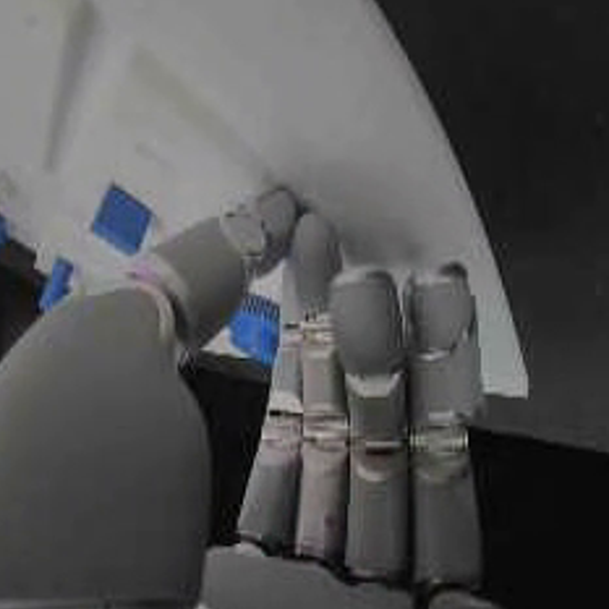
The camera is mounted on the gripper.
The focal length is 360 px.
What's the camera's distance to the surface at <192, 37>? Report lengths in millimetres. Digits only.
77

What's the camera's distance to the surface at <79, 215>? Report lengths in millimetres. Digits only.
179

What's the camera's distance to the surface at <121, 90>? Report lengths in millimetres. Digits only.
85

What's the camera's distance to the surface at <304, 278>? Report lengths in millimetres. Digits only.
110

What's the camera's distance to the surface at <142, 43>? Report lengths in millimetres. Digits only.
80

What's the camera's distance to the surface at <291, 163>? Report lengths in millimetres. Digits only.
107

